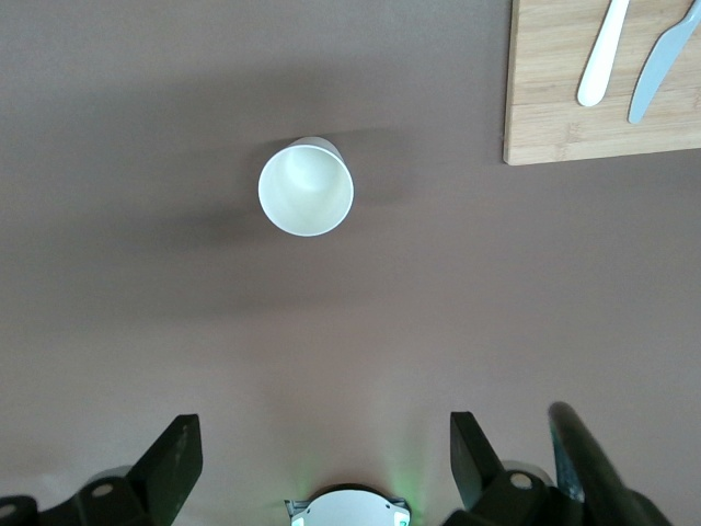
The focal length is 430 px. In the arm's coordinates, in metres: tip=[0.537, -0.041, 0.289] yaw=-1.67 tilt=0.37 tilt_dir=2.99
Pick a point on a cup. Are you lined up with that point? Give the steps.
Cup: at (305, 185)
Spot straight below the gripper: (341, 216)
Error right in the image ~ -0.039 m
Error up in the image ~ 0.003 m
Image right, in the arm's axes = (cos(yaw), sin(yaw)) = (cos(-1.67), sin(-1.67)) = (-0.099, -0.995)
Image up, in the arm's axes = (-sin(yaw), cos(yaw)) = (0.995, -0.099)
Move = error right * image right + error up * image up = -0.039 * (-0.099, -0.995) + 0.003 * (0.995, -0.099) = (0.007, 0.039) m
New position = tip + move = (0.537, -0.041) + (0.007, 0.039) = (0.544, -0.002) m
Length of the move = sqrt(0.007**2 + 0.039**2) = 0.040 m
Lined up (within 0.02 m)? 0.040 >= 0.02, so no
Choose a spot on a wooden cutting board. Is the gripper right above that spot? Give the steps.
Wooden cutting board: at (551, 128)
Spot straight below the gripper: (341, 216)
Error right in the image ~ 0.189 m
Error up in the image ~ 0.060 m
Image right, in the arm's axes = (cos(yaw), sin(yaw)) = (cos(-1.67), sin(-1.67)) = (-0.099, -0.995)
Image up, in the arm's axes = (-sin(yaw), cos(yaw)) = (0.995, -0.099)
Move = error right * image right + error up * image up = 0.189 * (-0.099, -0.995) + 0.060 * (0.995, -0.099) = (0.041, -0.194) m
New position = tip + move = (0.537, -0.041) + (0.041, -0.194) = (0.578, -0.235) m
Length of the move = sqrt(0.041**2 + (-0.194)**2) = 0.198 m
Lined up (within 0.02 m)? 0.198 >= 0.02, so no
